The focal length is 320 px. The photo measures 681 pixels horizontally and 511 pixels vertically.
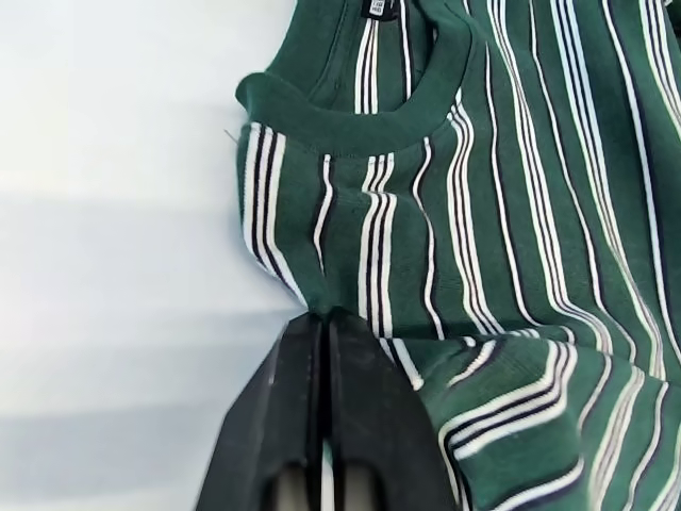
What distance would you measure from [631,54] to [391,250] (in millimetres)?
184

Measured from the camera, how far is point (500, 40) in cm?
15.1

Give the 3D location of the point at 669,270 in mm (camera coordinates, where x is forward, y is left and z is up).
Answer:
(139, -145, 4)

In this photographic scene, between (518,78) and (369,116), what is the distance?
0.084 m

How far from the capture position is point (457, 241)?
11.9cm

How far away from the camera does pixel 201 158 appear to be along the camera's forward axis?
0.347ft

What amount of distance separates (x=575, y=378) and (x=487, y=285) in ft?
0.129

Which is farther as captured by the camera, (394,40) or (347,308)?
(394,40)

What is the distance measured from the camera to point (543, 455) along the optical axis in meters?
0.084

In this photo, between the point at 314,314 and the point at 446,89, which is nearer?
the point at 314,314

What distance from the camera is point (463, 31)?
0.453ft

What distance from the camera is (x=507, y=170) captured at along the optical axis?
0.134m

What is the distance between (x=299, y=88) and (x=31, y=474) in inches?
5.23

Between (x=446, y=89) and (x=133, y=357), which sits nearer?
(x=133, y=357)

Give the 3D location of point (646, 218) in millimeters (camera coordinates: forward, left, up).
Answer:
(148, -143, 28)

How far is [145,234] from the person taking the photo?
0.095 meters

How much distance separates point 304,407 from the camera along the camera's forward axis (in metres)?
0.063

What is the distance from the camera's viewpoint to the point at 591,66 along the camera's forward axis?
0.534 feet

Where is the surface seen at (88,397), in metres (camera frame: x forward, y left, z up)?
(0.083, 0.064, -0.031)

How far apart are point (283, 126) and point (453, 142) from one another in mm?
69

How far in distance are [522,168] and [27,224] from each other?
17.4 cm
